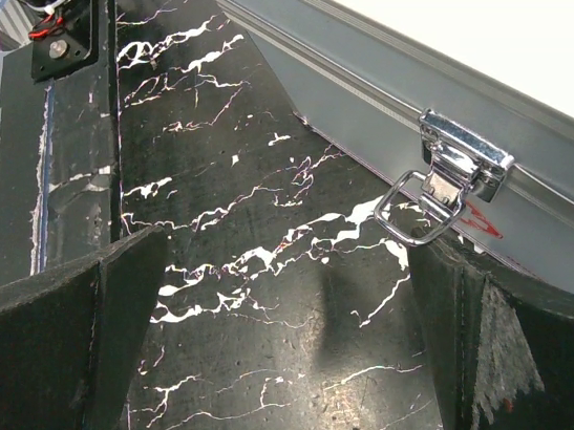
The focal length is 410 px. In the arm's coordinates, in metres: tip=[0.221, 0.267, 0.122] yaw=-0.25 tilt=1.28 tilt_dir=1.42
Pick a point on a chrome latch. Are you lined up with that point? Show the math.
Chrome latch: at (468, 166)
Where the gripper would land if lowered vertically: (345, 278)
Offset right in the image ~ 0.062 m
Offset up in the image ~ 0.008 m
Image right, in the arm's axes = (cos(yaw), sin(yaw)) = (cos(-0.25), sin(-0.25)) = (0.969, -0.247)
Image up, in the arm's axes = (-sin(yaw), cos(yaw)) = (0.247, 0.969)
Move = offset right * image right + offset up * image up = 0.062 * (0.969, -0.247) + 0.008 * (0.247, 0.969) = (0.062, -0.008) m
Target = tip + move = (0.221, 0.267) + (0.062, -0.008) = (0.283, 0.259) m
Distance to move = sqrt(0.062**2 + (-0.008)**2) = 0.063 m
Lined up (within 0.02 m)? 0.063 >= 0.02, so no
